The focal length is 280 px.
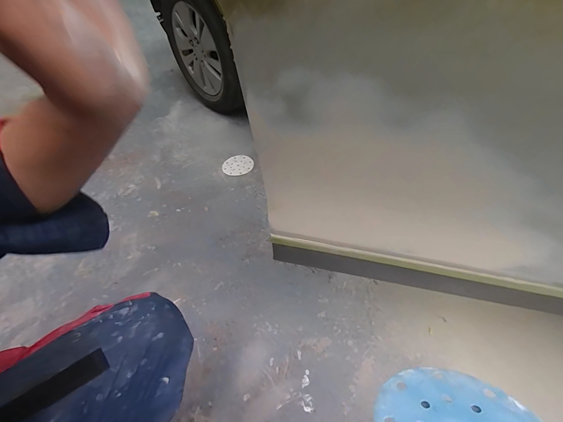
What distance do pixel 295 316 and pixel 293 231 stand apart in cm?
51.6

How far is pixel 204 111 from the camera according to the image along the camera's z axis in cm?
162.4

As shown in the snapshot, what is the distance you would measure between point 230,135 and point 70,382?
3.939 feet

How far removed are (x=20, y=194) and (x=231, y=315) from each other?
686 millimetres

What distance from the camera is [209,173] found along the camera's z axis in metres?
1.27

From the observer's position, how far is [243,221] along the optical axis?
1.09 m

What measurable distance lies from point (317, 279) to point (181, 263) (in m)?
0.47

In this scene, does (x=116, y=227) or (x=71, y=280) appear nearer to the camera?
(x=71, y=280)

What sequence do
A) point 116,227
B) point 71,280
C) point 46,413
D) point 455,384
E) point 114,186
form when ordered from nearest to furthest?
point 455,384 < point 46,413 < point 71,280 < point 116,227 < point 114,186

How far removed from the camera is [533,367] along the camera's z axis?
2.195ft

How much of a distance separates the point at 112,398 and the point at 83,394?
37 mm

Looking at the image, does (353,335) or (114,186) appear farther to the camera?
(114,186)

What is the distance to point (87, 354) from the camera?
41.0 cm

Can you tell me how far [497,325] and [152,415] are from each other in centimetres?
81.6

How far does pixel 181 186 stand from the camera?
123.7cm

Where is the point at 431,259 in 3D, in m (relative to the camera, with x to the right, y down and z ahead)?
(0.190, 0.061, 0.360)

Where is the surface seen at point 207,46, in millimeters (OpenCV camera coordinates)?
(-360, -801, 1370)

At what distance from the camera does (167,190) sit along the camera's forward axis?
1.23 m

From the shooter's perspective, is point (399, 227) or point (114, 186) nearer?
point (399, 227)

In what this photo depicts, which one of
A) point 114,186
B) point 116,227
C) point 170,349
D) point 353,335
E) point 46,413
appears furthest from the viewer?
point 114,186

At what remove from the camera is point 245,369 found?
2.454ft

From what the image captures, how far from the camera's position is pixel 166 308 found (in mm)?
495

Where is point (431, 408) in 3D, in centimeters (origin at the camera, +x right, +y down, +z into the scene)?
(15.1, 19.8, 28.4)
